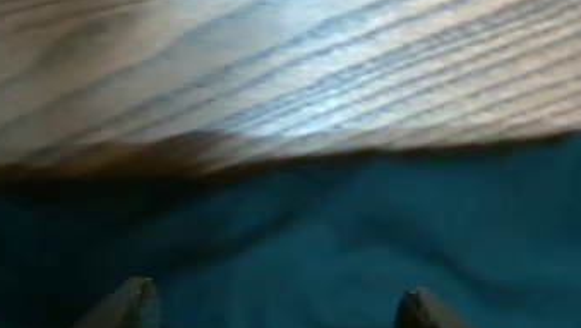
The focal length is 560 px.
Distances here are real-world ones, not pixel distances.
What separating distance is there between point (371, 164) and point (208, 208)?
7.0cm

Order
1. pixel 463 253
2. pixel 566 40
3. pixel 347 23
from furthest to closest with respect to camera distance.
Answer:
1. pixel 463 253
2. pixel 566 40
3. pixel 347 23

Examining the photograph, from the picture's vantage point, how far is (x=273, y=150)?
22.8cm

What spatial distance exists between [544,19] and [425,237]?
0.10 meters

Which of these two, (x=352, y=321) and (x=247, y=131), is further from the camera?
(x=352, y=321)

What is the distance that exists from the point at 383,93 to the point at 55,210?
136 mm

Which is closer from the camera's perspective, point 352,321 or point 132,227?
point 132,227

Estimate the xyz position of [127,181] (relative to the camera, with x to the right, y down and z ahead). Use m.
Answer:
(-0.065, 0.007, 0.222)

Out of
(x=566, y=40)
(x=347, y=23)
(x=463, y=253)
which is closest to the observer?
(x=347, y=23)

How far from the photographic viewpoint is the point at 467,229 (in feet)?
0.82

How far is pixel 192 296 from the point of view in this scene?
23.3 cm

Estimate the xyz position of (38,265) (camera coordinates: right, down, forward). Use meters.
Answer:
(-0.098, 0.039, 0.218)

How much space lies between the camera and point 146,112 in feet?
0.70

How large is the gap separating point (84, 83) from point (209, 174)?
60 mm

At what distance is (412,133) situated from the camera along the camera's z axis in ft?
0.78

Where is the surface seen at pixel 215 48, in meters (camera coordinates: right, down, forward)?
(-0.028, -0.043, 0.206)

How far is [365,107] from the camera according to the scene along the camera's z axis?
22.8 centimetres

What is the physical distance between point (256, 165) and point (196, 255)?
0.04 meters

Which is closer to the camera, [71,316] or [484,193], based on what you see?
[71,316]

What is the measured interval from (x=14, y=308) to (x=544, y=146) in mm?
231

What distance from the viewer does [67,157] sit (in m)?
0.21

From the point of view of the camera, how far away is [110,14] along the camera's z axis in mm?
194

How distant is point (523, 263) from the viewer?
0.26 meters
